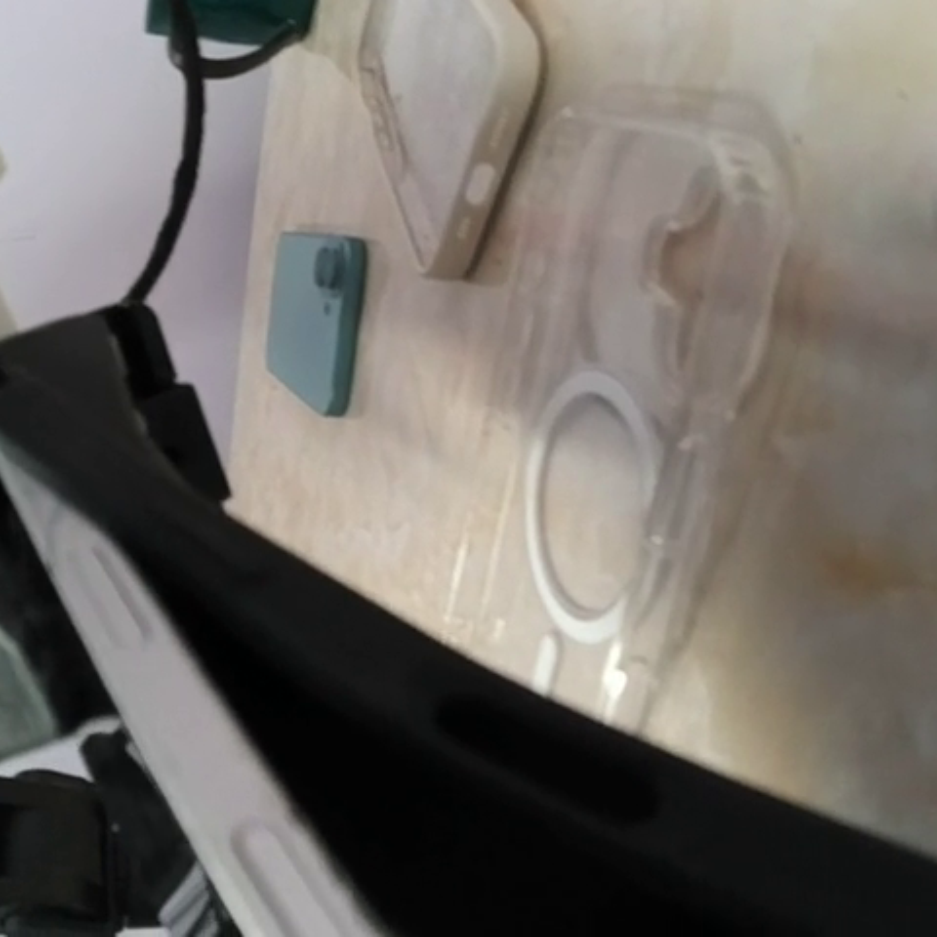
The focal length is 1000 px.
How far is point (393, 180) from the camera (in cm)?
32.1
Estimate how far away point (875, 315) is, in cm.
12.8
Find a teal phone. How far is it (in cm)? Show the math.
Location: (319, 268)
Edges: (306, 402), (324, 235)
Size in pixels = √((324 − 306)² + (402 − 235)²) = 168 px
Actual size ≈ 6.9 cm
Depth = focal length × actual size ÷ size in pixels = 1000 × 6.9 ÷ 168 = 41.1 cm
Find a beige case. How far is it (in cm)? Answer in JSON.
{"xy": [449, 67], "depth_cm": 28.4}
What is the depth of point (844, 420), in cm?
13.4
